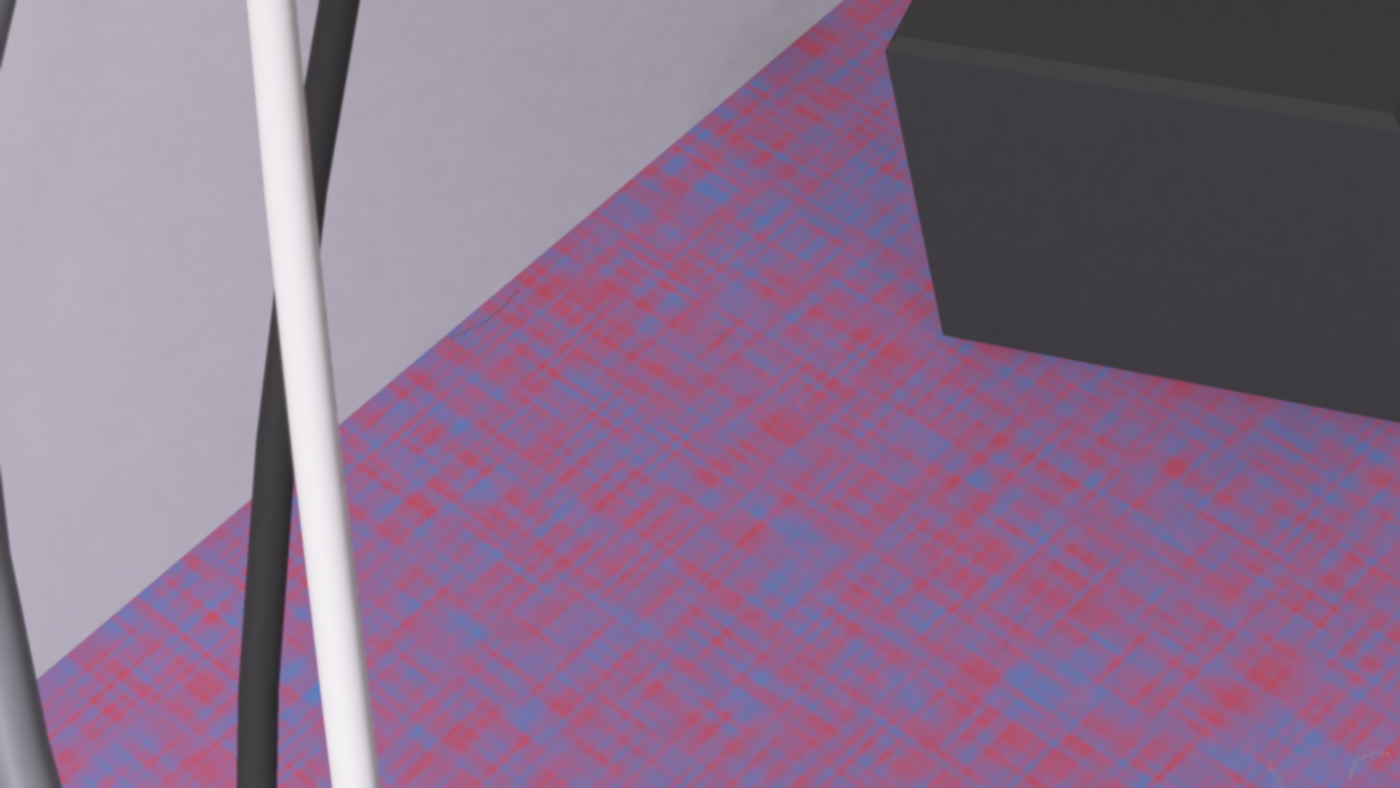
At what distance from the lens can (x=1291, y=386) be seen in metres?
0.623

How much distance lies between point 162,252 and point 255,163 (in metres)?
0.023

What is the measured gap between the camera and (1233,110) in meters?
0.575

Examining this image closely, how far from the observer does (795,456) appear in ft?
2.108

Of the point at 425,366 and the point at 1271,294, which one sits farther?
the point at 425,366

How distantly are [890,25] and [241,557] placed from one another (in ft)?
0.572

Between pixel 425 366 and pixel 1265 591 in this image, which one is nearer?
pixel 1265 591

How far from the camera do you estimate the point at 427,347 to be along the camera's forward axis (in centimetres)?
67.8

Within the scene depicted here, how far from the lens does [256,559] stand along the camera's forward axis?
423 millimetres

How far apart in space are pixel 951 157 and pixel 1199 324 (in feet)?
0.176

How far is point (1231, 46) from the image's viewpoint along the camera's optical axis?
22.87 inches

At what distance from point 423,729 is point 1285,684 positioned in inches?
5.91

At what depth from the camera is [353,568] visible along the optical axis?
1.293 ft

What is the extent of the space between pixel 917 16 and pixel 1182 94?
5.0cm

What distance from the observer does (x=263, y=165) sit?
1.282 feet

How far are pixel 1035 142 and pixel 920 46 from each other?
0.026 meters

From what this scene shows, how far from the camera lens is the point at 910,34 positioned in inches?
23.52

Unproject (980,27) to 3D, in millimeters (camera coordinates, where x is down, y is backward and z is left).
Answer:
(-62, -595, -48)

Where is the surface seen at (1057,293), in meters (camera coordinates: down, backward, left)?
(-0.018, -0.630, -0.064)

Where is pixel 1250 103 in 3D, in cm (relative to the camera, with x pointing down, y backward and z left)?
(-4.8, -57.3, -9.0)
